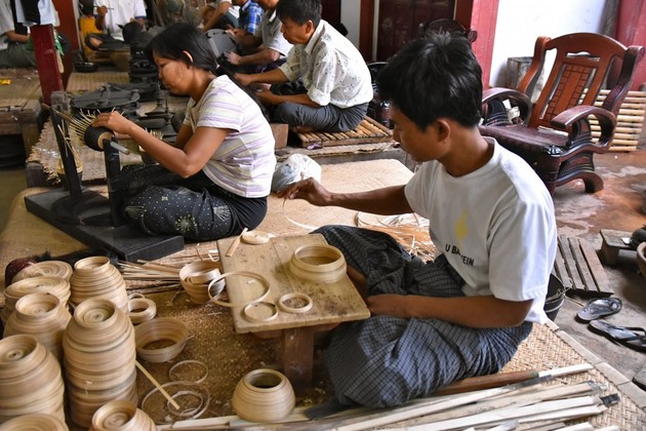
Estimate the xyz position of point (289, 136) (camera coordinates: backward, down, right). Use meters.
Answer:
(-4.76, -0.67, -0.28)

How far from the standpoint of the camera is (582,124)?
15.2ft

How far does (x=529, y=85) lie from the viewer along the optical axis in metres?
5.43

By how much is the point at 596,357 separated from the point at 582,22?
5.58 metres

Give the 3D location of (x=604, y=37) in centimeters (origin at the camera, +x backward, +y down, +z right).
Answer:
(-483, -154, 244)

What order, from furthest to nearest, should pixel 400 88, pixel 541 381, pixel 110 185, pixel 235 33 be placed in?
pixel 235 33
pixel 110 185
pixel 541 381
pixel 400 88

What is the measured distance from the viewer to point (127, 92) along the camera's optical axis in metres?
4.72

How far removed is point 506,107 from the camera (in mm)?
5707

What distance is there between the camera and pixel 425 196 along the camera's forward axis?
86.7 inches

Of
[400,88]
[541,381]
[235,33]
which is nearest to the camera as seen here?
[400,88]

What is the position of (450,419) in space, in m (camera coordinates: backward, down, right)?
(-1.89, 0.69, 0.43)

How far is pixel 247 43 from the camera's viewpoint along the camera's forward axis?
6.28 meters

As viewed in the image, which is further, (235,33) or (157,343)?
(235,33)

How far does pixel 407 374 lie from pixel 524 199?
668mm

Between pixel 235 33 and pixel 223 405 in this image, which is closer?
pixel 223 405

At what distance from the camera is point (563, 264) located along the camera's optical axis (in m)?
3.76

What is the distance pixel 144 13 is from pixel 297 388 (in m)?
8.17

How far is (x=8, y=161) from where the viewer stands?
18.2 ft

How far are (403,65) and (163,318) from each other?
1373 millimetres

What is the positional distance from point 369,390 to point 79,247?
1931mm

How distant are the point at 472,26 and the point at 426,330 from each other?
4836mm

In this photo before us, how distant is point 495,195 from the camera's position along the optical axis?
179 cm
